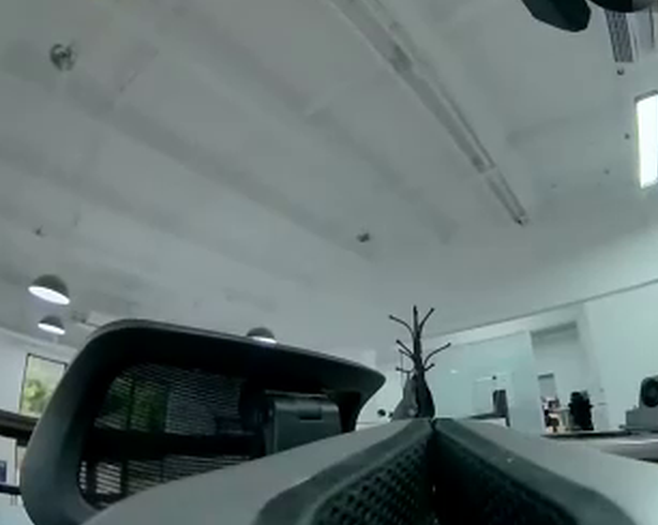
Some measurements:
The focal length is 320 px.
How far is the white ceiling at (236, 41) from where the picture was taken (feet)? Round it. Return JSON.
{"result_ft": 8}

